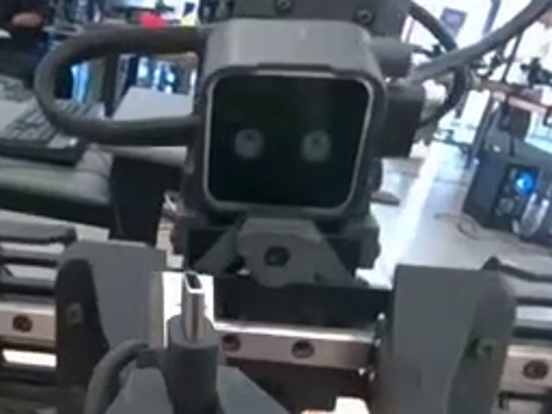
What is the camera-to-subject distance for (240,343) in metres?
0.193

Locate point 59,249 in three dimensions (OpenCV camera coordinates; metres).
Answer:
(-0.063, 0.012, 0.198)

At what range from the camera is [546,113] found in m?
5.056

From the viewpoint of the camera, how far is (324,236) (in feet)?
0.683

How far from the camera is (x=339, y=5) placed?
23.4 cm

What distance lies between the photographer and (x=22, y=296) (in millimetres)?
196

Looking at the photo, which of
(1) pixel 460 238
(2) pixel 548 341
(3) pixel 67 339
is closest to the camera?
(3) pixel 67 339

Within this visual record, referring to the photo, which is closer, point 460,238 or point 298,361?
point 298,361

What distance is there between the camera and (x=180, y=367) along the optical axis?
93mm

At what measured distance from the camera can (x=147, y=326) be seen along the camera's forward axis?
0.171 meters

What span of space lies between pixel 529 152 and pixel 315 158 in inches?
208.32

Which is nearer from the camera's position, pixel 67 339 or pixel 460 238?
pixel 67 339

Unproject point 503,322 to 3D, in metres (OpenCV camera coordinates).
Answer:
(0.055, 0.029, 0.187)

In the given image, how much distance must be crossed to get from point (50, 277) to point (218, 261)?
0.050 metres

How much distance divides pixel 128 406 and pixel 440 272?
0.115 meters

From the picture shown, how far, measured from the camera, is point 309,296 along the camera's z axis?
201 mm

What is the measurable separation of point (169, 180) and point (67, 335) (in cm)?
86.1

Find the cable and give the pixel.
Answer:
(186, 328)
